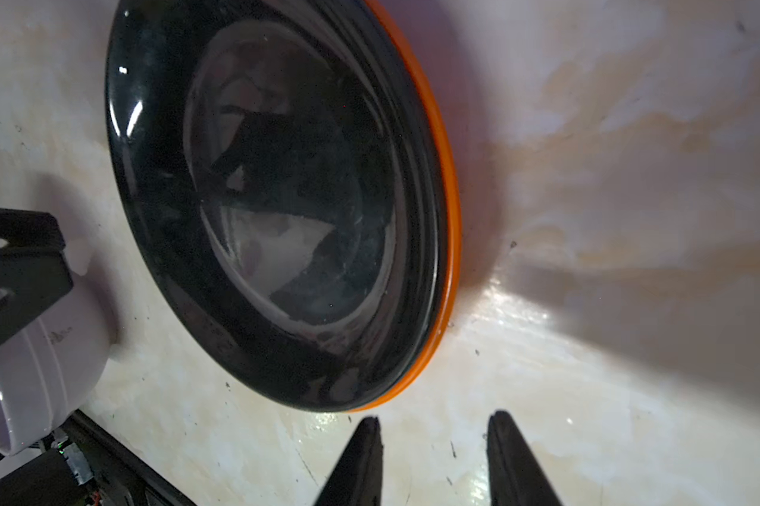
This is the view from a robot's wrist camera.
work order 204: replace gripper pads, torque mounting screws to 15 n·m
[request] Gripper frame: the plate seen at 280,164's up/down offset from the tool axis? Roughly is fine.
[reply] 4 cm up
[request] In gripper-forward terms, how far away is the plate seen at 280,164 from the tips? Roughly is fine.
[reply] 6 cm
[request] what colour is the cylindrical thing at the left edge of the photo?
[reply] white or pale lilac
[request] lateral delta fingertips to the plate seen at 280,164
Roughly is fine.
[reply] 5 cm to the left
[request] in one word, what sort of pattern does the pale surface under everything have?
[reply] marbled
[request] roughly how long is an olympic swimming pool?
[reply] 50 metres
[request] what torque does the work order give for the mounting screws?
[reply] the mounting screws should be torqued to 15 n·m.
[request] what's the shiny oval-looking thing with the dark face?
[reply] it looks like a glossy black plate with an orange underside.
